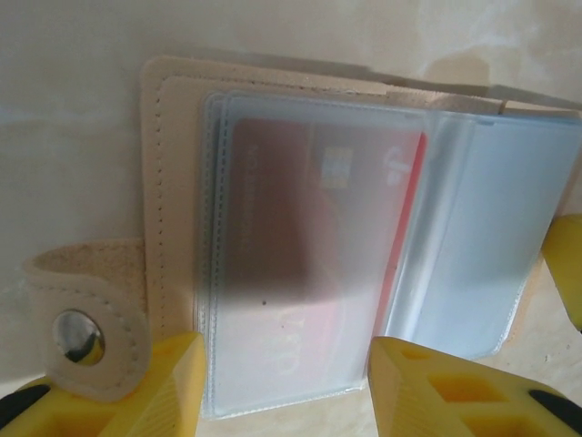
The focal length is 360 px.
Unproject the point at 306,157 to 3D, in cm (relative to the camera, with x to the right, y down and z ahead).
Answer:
(0.5, -1.6, 8.8)

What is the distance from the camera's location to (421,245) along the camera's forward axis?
0.112 m

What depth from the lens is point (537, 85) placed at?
0.117m

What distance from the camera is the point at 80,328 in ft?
0.207

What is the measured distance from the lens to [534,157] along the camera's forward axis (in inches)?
4.61

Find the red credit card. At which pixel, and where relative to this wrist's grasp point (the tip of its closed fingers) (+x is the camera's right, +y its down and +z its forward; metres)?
(314,237), offset (0.007, -0.030, 0.003)

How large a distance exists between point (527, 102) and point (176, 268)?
12.3cm

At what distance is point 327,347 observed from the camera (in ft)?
0.376

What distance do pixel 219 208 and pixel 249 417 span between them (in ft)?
0.268

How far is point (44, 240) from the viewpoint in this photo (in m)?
0.079

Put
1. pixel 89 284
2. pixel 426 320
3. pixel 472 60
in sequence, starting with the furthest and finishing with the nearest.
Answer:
pixel 426 320, pixel 472 60, pixel 89 284

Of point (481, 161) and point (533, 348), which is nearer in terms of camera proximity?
point (481, 161)

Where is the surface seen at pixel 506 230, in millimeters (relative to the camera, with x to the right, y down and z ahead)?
(79, 3, 125)

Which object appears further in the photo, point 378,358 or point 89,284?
point 378,358

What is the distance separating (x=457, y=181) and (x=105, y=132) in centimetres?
9.6

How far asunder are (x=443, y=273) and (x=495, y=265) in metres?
0.025

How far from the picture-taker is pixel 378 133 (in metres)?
0.093

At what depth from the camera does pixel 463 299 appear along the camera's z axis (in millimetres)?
131
